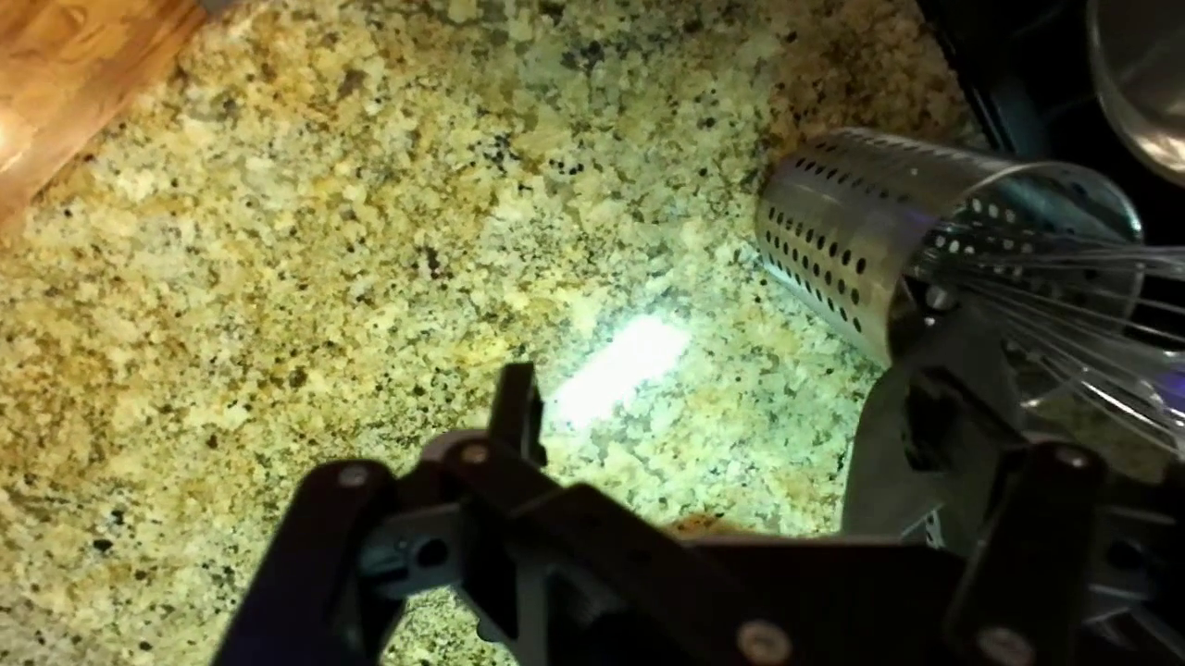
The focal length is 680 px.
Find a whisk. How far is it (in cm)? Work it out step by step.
Pixel: (1055, 283)
Edge pixels: (1040, 373), (1114, 235)
Apparent size = sqrt((1114 - 1040)**2 + (373 - 235)**2) = 157 px
Actual size ~ 7.0 cm
Distance from the camera = focal length * actual size / apparent size = 680 * 7.0 / 157 = 30.3 cm
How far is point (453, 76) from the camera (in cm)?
40.8
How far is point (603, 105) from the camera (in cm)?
42.4
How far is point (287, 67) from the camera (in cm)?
39.6
